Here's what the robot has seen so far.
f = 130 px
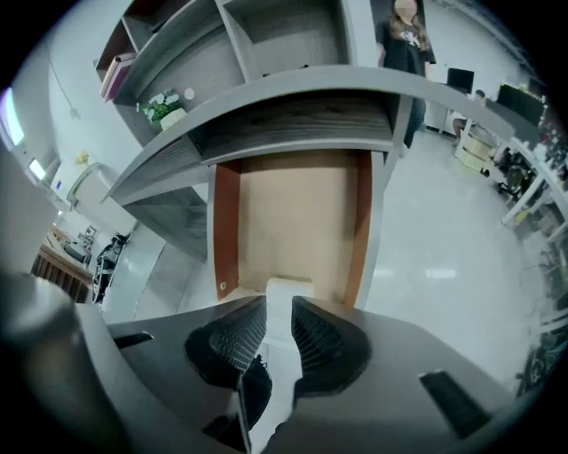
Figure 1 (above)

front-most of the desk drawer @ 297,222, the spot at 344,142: the spot at 344,142
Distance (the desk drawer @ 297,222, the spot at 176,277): 92.3 centimetres
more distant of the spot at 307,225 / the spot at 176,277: the spot at 176,277
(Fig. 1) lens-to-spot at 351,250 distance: 15.8 centimetres
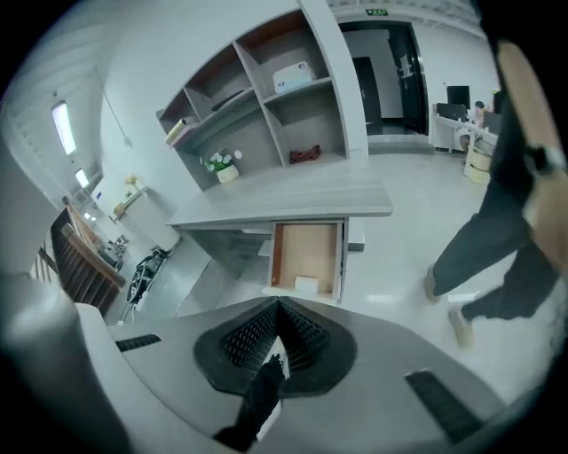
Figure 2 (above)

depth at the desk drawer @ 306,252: 38.4 centimetres
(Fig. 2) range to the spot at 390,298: 62.4 centimetres
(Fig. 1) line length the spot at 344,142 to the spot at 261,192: 12.5 centimetres
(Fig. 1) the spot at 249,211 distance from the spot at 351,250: 14.9 centimetres
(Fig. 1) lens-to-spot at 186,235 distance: 70.1 centimetres
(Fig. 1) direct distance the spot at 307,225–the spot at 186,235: 80.1 centimetres
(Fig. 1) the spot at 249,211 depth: 19.3 centimetres
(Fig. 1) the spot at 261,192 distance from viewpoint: 18.4 centimetres
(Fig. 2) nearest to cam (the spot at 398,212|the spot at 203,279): the spot at 203,279
